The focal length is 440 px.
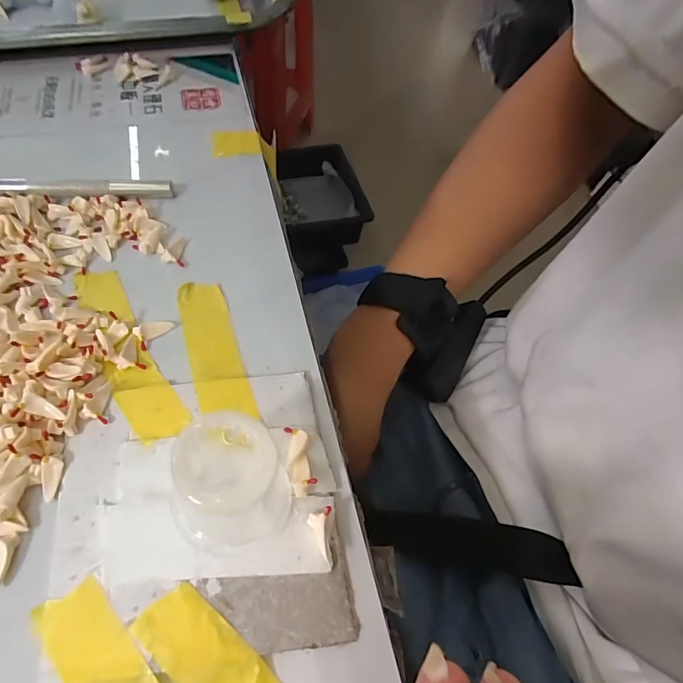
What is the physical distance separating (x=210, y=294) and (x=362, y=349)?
116 mm

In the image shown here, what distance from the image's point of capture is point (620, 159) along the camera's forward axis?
0.321 metres

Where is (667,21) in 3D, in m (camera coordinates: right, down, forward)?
(0.124, -0.123, 0.214)

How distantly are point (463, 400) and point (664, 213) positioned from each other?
14.5 centimetres

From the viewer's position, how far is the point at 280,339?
0.594ft

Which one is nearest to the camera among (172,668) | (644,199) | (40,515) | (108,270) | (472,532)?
(172,668)

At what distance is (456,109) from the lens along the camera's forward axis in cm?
185.6

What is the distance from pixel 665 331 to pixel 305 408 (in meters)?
0.148

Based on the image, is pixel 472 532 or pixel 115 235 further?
pixel 472 532

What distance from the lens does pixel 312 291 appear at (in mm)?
1144

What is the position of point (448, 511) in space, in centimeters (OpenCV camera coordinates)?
(6.4, 10.7, 27.3)

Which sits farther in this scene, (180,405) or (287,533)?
(180,405)

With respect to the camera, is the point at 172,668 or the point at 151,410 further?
the point at 151,410

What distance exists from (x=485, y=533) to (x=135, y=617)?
0.207m

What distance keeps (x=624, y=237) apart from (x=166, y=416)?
0.223 meters

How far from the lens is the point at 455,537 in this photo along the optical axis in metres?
0.260

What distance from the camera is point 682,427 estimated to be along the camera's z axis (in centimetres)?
19.4

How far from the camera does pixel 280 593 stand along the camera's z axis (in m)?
0.122

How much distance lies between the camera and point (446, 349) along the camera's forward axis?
0.318 metres

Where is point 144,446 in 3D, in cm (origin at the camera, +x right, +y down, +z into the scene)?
(-6.8, 3.6, 13.9)

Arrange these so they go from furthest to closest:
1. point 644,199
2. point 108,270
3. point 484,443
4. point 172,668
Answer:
point 484,443 > point 644,199 > point 108,270 > point 172,668

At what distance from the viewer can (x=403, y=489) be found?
30.6cm

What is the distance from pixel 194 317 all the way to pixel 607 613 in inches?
8.85
